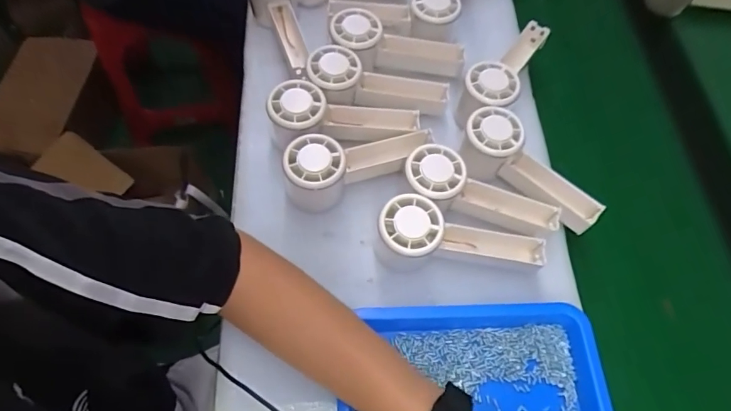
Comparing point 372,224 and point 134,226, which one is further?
point 372,224

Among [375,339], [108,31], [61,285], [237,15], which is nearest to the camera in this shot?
[61,285]

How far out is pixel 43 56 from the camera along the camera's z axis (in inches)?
46.12

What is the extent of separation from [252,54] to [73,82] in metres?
0.898

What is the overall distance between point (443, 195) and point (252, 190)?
19.3cm

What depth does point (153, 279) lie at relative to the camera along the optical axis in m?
0.285

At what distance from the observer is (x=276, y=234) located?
1.484ft

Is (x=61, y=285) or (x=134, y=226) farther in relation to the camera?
(x=134, y=226)

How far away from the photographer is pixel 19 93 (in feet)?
3.843

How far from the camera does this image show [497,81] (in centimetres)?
48.5

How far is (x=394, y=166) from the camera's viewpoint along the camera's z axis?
45.8 cm

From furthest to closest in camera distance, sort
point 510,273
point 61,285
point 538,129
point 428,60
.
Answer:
point 538,129, point 428,60, point 510,273, point 61,285

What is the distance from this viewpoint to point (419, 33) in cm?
52.9

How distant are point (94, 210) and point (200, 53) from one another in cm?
82.5

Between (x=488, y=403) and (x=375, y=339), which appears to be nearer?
(x=375, y=339)

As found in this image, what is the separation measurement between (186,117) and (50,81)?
341mm

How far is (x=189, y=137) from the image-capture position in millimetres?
1179

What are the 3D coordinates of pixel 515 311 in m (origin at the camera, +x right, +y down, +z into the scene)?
(0.131, 0.092, 0.401)

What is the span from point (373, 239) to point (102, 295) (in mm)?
243

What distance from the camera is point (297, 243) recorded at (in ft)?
1.462

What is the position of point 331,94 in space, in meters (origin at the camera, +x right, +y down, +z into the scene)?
(-0.034, -0.111, 0.462)

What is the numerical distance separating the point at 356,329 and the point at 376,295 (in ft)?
0.284

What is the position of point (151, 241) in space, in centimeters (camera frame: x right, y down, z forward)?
(-13.9, 2.3, 29.9)
